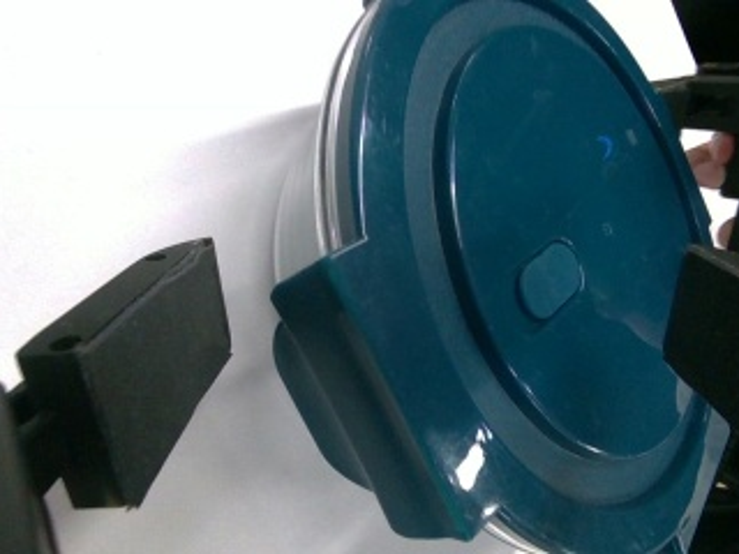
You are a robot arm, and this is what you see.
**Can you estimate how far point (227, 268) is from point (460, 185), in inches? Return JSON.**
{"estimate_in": 3.0}

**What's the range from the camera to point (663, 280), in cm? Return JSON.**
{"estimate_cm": 12.4}

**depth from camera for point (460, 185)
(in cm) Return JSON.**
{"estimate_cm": 8.2}

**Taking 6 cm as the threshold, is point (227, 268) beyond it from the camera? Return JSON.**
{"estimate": true}

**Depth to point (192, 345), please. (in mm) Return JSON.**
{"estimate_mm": 81}

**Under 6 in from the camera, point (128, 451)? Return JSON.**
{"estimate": true}

